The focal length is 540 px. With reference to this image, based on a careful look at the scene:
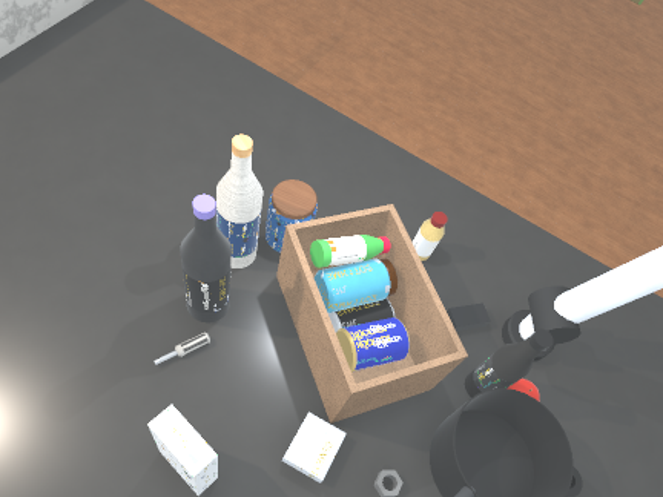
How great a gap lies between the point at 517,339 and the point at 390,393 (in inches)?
12.21

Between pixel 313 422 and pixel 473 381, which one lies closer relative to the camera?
pixel 313 422

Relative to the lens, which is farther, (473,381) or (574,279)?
(574,279)

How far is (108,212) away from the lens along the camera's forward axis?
1.042m

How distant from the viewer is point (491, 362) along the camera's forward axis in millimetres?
885

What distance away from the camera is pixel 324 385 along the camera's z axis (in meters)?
0.882

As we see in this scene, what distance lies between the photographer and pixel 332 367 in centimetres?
81.9

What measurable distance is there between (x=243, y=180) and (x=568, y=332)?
2.016 feet

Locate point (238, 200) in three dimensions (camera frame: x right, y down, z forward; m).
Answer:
(-0.147, -0.076, 0.862)

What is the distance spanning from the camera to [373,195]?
118.6 centimetres

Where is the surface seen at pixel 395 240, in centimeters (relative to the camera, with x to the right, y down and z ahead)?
(11.3, -1.4, 95.5)

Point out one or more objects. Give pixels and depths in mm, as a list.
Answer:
- bottle (430,235): 1044 mm
- screwdriver (188,347): 904 mm

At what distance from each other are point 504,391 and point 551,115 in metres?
2.060

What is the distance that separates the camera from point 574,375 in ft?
3.394

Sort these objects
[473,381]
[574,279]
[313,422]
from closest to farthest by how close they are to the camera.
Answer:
[313,422], [473,381], [574,279]

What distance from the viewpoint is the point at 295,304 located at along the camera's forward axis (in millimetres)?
947

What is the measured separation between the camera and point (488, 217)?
47.81 inches

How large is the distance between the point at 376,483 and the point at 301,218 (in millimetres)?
469
